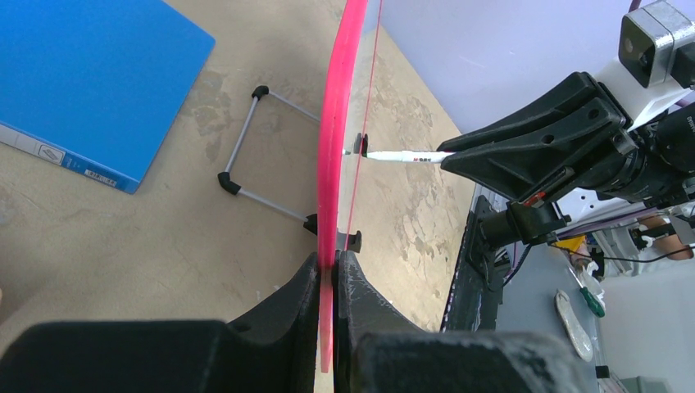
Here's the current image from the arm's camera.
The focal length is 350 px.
In this image, the depth of the spot at (424, 271) is roughly 20.3 in.
In this image, the depth of the spot at (406, 85) is roughly 28.4 in.
In this image, the depth of the spot at (34, 135) is roughly 9.3 in.
